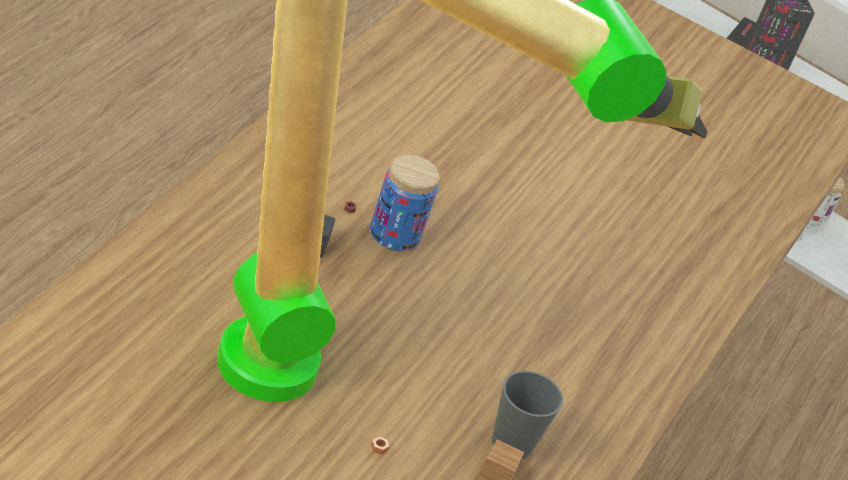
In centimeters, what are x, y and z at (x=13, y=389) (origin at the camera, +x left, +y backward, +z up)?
(50.1, -231.3, -18.2)

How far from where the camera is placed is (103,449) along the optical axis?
2.278 metres

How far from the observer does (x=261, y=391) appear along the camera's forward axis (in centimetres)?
238.8

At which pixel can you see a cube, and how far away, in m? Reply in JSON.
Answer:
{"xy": [501, 462], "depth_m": 2.376}

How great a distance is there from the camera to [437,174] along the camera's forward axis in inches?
103.94

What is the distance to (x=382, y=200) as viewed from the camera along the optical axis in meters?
2.649

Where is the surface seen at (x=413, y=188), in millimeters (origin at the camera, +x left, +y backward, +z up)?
(14, -2610, 71)

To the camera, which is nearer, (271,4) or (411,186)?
(411,186)

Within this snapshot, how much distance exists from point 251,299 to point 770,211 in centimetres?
100.0

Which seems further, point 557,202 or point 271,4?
point 271,4

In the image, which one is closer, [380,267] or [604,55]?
[604,55]

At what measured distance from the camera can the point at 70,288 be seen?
8.095 feet

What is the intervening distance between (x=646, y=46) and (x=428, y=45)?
0.986 m

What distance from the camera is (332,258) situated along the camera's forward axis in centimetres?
264.2

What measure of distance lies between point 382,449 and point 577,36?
0.600 m

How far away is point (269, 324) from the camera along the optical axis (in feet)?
7.582

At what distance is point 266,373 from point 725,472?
1.481 m

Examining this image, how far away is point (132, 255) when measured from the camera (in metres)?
2.544
